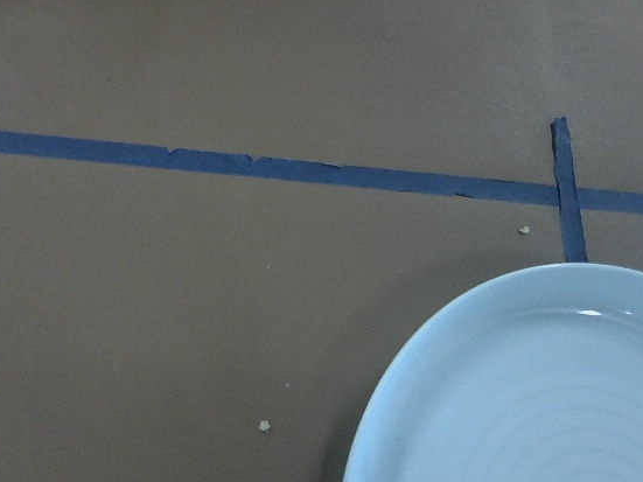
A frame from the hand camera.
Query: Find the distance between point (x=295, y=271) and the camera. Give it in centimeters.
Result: 20.7
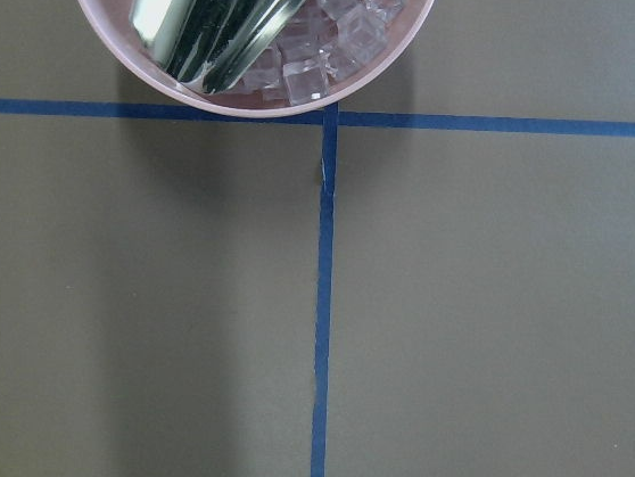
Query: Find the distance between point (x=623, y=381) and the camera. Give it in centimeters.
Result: 38.4
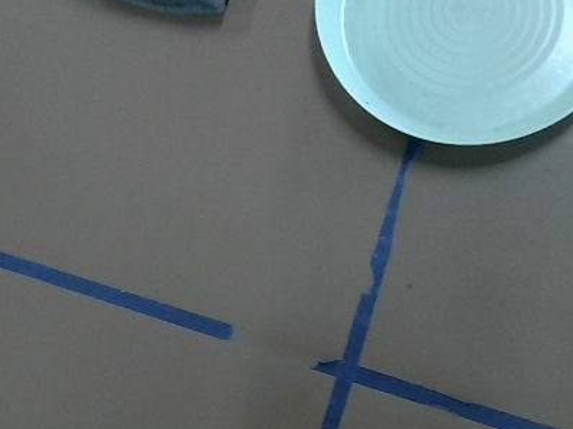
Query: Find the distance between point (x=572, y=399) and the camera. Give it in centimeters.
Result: 34.7
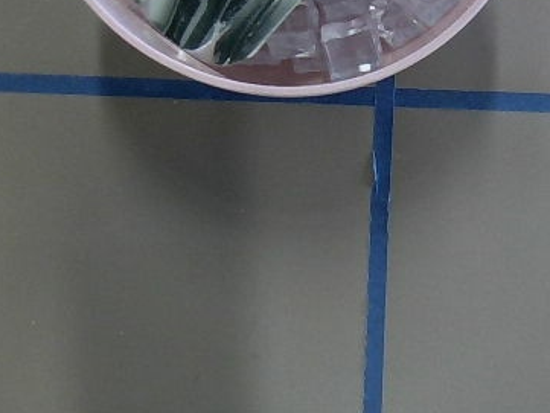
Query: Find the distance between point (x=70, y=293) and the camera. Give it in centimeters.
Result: 38.4
